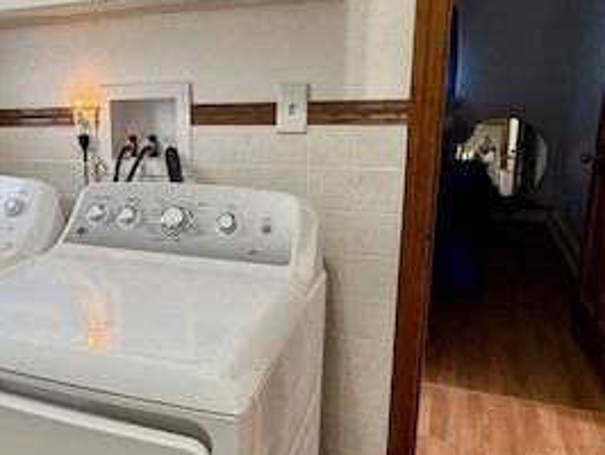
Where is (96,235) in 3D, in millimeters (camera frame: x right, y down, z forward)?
(-518, 21, 1385)

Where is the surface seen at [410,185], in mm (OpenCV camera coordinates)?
(224, -97, 1481)

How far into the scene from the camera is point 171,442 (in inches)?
31.4

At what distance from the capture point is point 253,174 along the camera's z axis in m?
1.57

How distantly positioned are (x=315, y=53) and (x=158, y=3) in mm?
409

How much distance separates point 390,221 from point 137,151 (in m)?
0.70

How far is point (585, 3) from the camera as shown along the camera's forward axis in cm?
517

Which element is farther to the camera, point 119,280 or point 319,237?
point 319,237

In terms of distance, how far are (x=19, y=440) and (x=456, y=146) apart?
205 cm

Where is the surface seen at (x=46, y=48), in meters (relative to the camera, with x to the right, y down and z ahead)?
(-0.78, -0.54, 1.65)

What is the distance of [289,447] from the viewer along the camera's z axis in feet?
3.75

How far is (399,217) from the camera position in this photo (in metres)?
1.51

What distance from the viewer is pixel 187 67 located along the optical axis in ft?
5.10

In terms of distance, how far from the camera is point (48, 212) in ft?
4.73

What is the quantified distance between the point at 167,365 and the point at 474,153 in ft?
6.70

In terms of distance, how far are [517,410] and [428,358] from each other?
49cm

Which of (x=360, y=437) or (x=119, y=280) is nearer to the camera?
(x=119, y=280)

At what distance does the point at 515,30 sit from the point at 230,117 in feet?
16.1

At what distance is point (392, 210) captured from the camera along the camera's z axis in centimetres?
151

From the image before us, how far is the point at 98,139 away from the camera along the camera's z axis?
165cm

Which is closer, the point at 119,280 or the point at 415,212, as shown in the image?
the point at 119,280
